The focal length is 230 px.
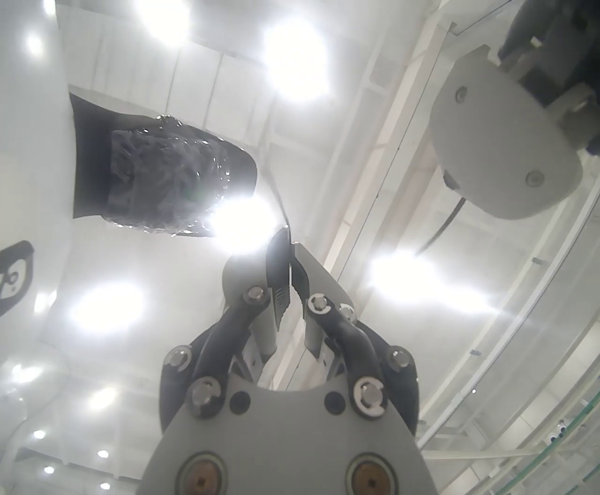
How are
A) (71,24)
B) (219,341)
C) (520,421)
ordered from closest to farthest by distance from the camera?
1. (219,341)
2. (71,24)
3. (520,421)

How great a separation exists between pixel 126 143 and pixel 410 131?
16.898ft

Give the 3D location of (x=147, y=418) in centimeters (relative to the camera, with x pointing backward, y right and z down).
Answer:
(-382.7, -260.4, 309.5)

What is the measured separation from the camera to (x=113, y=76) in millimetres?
3407

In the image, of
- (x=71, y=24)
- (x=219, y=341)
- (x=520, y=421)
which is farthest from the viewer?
(x=520, y=421)

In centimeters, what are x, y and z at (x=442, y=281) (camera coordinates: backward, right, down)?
(-370.7, 254.3, 57.5)

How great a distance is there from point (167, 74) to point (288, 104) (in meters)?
2.060

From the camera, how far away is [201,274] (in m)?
4.032

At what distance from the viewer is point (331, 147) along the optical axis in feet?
14.206

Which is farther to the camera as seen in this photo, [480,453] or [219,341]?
[480,453]

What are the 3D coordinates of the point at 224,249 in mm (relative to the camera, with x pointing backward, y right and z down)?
(-4021, -1204, 40)

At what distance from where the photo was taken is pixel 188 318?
4206mm

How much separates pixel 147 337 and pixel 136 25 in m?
5.286

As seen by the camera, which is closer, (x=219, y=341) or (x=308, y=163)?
(x=219, y=341)

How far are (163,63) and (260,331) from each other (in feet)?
16.483

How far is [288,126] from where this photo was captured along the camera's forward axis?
13.051 ft

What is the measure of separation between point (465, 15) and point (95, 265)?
24.917 feet

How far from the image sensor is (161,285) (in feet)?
12.804

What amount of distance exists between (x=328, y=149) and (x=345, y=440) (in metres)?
4.750

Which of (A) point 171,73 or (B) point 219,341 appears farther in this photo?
(A) point 171,73

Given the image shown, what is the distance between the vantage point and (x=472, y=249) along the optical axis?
3521 mm

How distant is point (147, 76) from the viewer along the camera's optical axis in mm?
3506

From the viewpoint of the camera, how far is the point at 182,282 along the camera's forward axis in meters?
3.984
